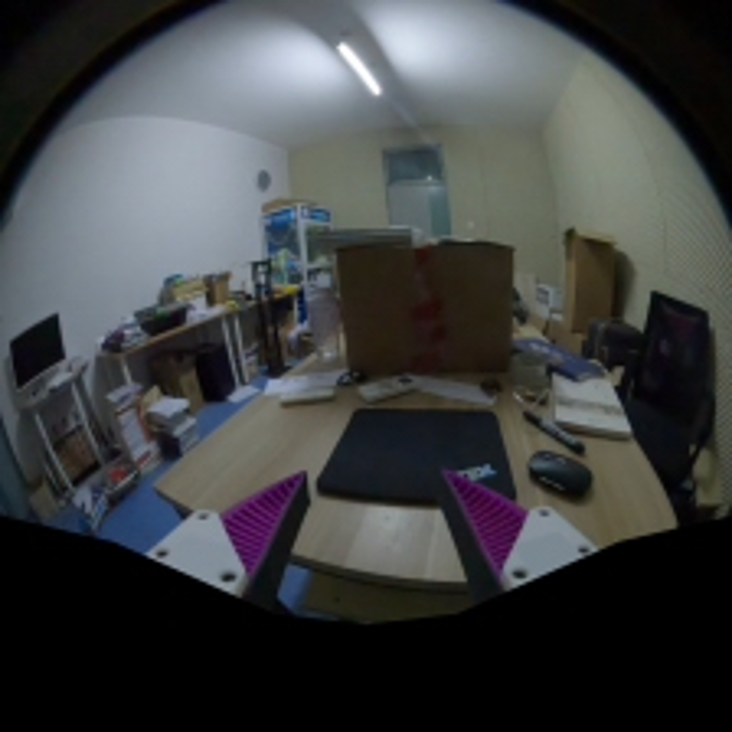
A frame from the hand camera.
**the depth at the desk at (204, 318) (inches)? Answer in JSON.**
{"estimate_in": 77.9}

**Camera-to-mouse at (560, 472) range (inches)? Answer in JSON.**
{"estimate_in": 11.1}

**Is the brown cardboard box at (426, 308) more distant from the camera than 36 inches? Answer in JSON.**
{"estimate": false}

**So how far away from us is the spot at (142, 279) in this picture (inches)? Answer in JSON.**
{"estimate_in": 68.6}

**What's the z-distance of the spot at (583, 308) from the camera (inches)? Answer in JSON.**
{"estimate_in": 65.1}

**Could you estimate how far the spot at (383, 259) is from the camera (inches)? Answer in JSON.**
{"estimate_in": 23.8}

